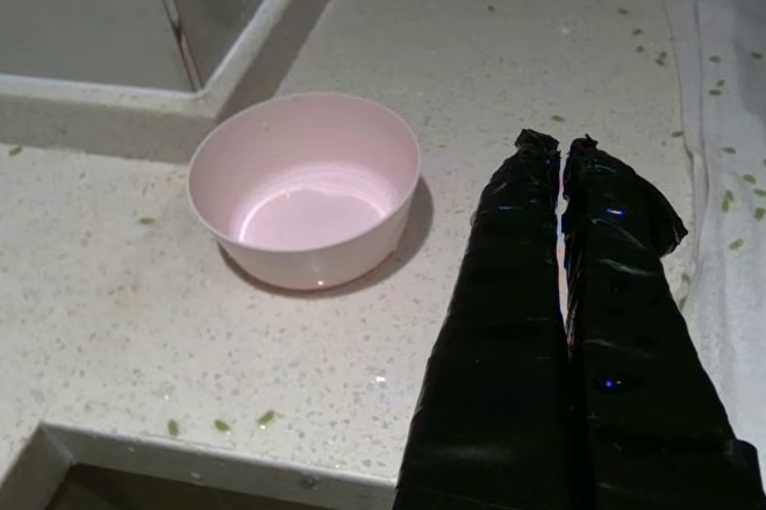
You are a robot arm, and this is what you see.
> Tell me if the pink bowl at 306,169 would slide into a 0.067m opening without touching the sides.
No
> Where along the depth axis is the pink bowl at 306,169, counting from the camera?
0.440m
